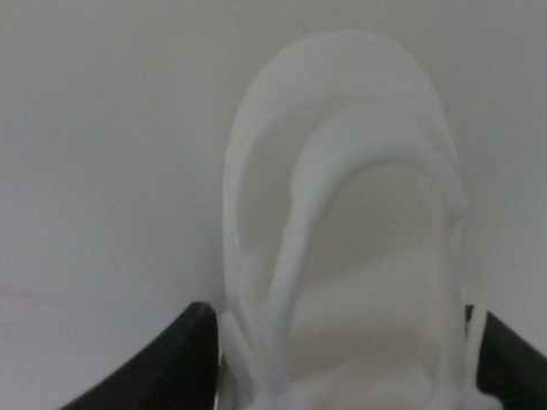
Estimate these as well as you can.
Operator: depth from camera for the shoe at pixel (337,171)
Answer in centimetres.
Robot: 11.5 centimetres
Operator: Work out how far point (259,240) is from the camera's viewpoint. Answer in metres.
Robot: 0.120 metres
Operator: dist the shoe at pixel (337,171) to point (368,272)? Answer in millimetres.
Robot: 26 millimetres
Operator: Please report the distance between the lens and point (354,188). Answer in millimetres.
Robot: 117 millimetres
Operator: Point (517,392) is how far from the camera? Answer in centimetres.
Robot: 8.3 centimetres
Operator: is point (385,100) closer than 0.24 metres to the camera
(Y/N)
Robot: Y
